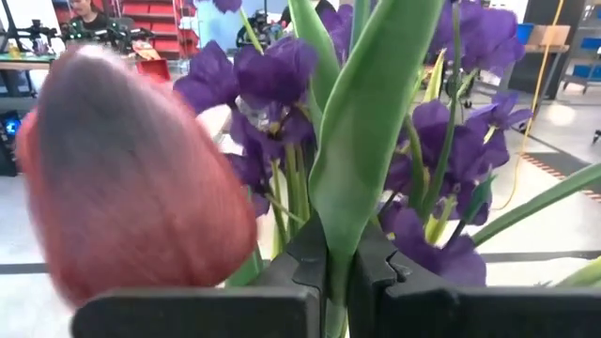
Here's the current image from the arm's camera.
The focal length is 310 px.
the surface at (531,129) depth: 3.69m
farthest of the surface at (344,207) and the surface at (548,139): The surface at (548,139)
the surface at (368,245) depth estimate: 0.08m
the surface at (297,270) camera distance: 0.06m
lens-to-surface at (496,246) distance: 1.83m
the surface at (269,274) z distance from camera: 0.06m
